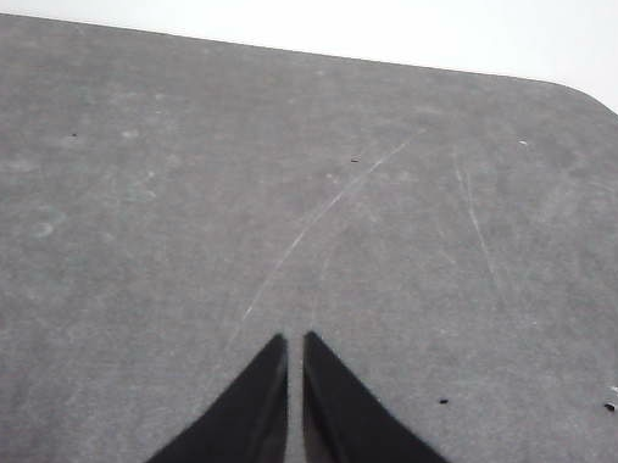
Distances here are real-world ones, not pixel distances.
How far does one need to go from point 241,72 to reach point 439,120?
21.8 cm

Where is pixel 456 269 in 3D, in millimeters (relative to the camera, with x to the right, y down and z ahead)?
(97, 25, 365)

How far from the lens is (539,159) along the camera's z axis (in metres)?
0.538

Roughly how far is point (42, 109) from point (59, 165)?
0.093 metres

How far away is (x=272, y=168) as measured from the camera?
0.431 meters

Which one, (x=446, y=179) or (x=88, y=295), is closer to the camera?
(x=88, y=295)

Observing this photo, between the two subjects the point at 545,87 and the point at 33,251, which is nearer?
the point at 33,251

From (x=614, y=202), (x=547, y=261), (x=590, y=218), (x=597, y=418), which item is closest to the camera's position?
(x=597, y=418)

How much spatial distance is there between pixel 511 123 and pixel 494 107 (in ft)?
0.138

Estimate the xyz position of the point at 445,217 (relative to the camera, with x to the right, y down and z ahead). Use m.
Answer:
(0.102, -0.011, 0.416)

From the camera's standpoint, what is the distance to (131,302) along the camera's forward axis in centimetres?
28.6

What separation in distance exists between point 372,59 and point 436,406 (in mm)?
531

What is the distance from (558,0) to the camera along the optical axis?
684 mm

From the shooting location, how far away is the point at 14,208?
13.05 inches

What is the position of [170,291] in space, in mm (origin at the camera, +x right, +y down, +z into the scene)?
(-76, 33, 298)

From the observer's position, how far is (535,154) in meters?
0.549

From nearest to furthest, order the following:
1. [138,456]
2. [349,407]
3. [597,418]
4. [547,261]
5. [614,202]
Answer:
[349,407], [138,456], [597,418], [547,261], [614,202]

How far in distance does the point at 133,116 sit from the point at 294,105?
0.159 meters

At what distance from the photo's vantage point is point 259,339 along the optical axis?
282 mm

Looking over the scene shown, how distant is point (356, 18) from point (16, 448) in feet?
1.961

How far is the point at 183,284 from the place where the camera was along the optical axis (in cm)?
30.5

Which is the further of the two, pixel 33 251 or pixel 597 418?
pixel 33 251

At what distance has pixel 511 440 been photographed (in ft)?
0.856
